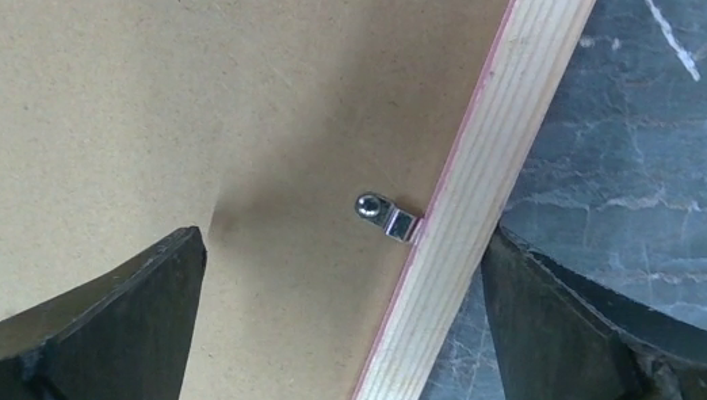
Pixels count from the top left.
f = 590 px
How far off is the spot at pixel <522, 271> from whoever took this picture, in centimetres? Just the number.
11.6
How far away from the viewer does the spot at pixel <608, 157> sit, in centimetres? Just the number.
14.9
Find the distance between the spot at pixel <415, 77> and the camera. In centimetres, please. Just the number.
14.7
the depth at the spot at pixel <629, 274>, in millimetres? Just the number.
158
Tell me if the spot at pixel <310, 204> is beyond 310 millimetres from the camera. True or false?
False
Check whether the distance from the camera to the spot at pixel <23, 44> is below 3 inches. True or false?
False
